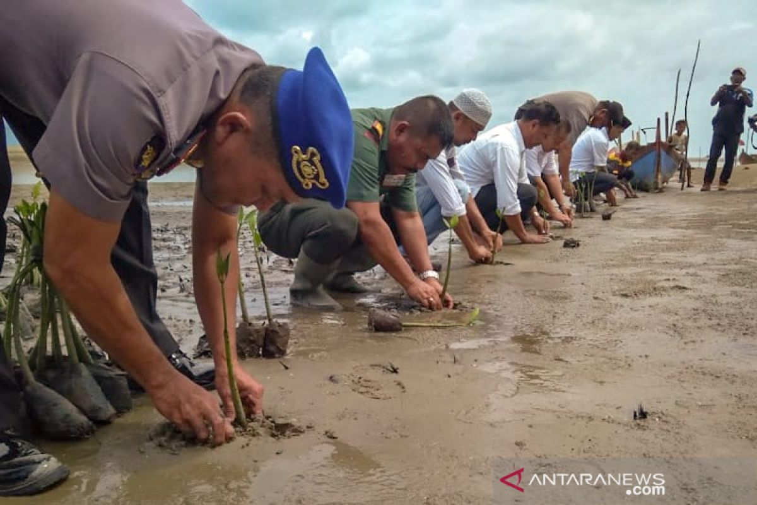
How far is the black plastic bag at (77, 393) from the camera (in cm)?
207.2
